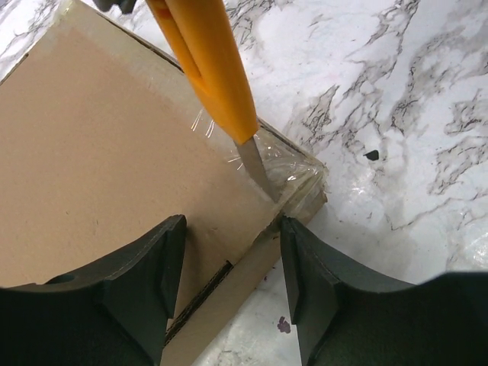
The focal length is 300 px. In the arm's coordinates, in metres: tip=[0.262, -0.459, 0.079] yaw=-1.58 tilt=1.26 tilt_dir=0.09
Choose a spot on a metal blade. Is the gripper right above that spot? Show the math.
Metal blade: at (263, 183)
Spot straight below the gripper: (232, 224)
Offset right in the image ≈ 0.017 m
Offset up in the image ≈ 0.018 m
Image right, in the arm's axes = (cos(yaw), sin(yaw)) = (cos(-1.58), sin(-1.58)) = (-0.009, -1.000)
Image up, in the arm's axes = (-sin(yaw), cos(yaw)) = (1.000, -0.009)
Move = offset right · image right + offset up · image up = 0.017 · (-0.009, -1.000) + 0.018 · (1.000, -0.009) = (0.018, -0.017) m
Goal = tip + move = (0.262, -0.459) + (0.018, -0.017) = (0.280, -0.476) m
Length of the move = √(0.018² + (-0.017)²) = 0.025 m
Lined up (within 0.02 m)? 0.025 ≥ 0.02, so no
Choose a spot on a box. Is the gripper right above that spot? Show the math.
Box: at (112, 149)
Spot straight below the gripper: (232, 224)
Offset right in the image ≈ -0.078 m
Offset up in the image ≈ 0.053 m
Image right, in the arm's axes = (cos(yaw), sin(yaw)) = (cos(-1.58), sin(-1.58)) = (-0.009, -1.000)
Image up, in the arm's axes = (-sin(yaw), cos(yaw)) = (1.000, -0.009)
Move = offset right · image right + offset up · image up = -0.078 · (-0.009, -1.000) + 0.053 · (1.000, -0.009) = (0.054, 0.078) m
Goal = tip + move = (0.262, -0.459) + (0.054, 0.078) = (0.316, -0.381) m
Length of the move = √(0.054² + 0.078²) = 0.095 m
Lined up (within 0.02 m)? 0.095 ≥ 0.02, so no
